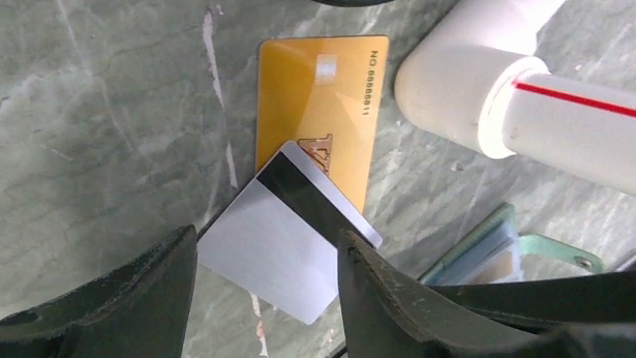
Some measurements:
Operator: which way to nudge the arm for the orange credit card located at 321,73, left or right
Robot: right
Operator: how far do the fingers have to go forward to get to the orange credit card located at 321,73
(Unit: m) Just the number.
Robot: 0.046
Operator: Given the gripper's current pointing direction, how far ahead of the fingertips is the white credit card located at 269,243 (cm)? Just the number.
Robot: 1.2
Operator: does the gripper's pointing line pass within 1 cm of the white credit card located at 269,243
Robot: Nope
